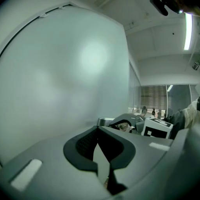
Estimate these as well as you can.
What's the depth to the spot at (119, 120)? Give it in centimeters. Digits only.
20
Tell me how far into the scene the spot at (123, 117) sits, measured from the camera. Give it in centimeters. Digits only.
19
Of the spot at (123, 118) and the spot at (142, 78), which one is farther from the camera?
spot at (142, 78)
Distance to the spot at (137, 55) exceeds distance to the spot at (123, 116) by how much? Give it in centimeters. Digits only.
171
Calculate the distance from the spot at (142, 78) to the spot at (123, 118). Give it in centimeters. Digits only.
287
